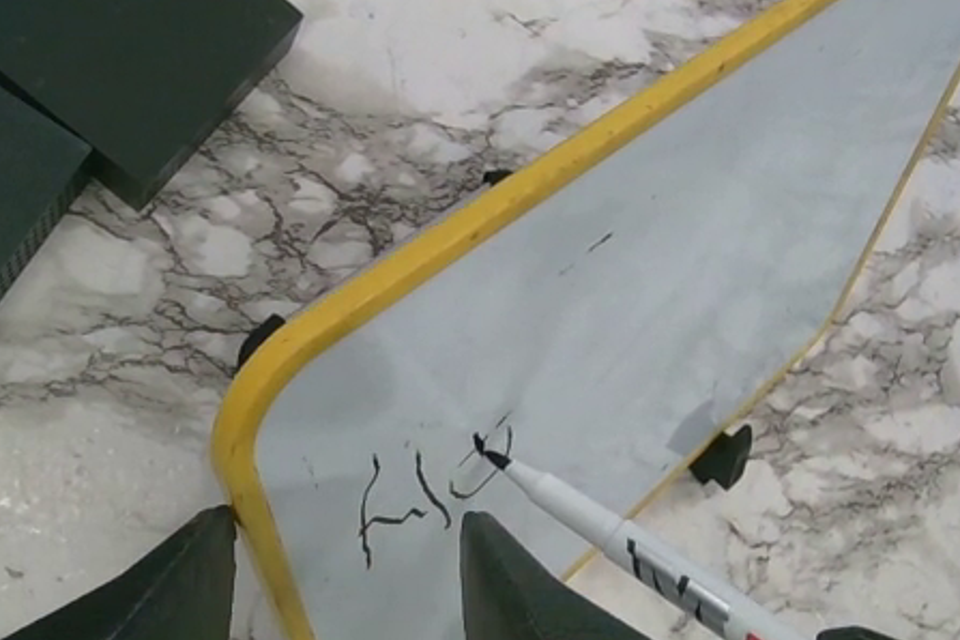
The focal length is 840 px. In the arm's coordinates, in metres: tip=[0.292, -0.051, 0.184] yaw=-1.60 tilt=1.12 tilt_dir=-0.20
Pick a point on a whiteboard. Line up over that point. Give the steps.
Whiteboard: at (608, 329)
Where the gripper would land: (321, 539)
Error right in the picture: about 0.074 m
Error up in the picture: about 0.054 m
Picture right, in the arm's axes = (cos(yaw), sin(yaw)) = (cos(-1.60), sin(-1.60)) = (-0.029, -1.000)
Picture up, in the arm's axes = (-sin(yaw), cos(yaw)) = (1.000, -0.029)
Move = error right * picture right + error up * picture up = 0.074 * (-0.029, -1.000) + 0.054 * (1.000, -0.029) = (0.052, -0.076) m
Goal = tip + move = (0.292, -0.051) + (0.052, -0.076) = (0.344, -0.127) m
Length of the move = sqrt(0.052^2 + (-0.076)^2) = 0.092 m
Lined up already (within 0.02 m)? 0.092 >= 0.02, so no
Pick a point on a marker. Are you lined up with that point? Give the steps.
Marker: at (690, 587)
Where the gripper would land: (321, 539)
Error right in the picture: about 0.075 m
Error up in the picture: about -0.009 m
Picture right, in the arm's axes = (cos(yaw), sin(yaw)) = (cos(-1.60), sin(-1.60)) = (-0.029, -1.000)
Picture up, in the arm's axes = (-sin(yaw), cos(yaw)) = (1.000, -0.029)
Move = error right * picture right + error up * picture up = 0.075 * (-0.029, -1.000) + (-0.009) * (1.000, -0.029) = (-0.011, -0.075) m
Goal = tip + move = (0.292, -0.051) + (-0.011, -0.075) = (0.281, -0.126) m
Length of the move = sqrt((-0.011)^2 + (-0.075)^2) = 0.076 m
Lined up (within 0.02 m)? 0.076 >= 0.02, so no
